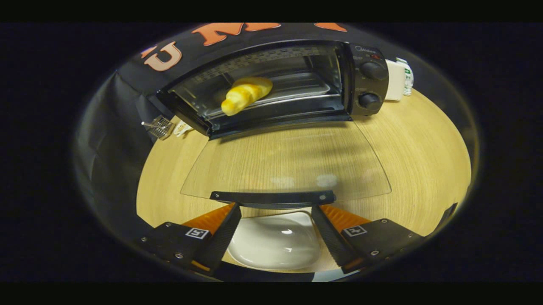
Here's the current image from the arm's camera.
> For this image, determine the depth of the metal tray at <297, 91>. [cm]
about 21.4 cm
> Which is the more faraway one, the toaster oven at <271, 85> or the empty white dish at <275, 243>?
the toaster oven
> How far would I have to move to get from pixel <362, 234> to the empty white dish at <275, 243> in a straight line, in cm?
about 14.2 cm
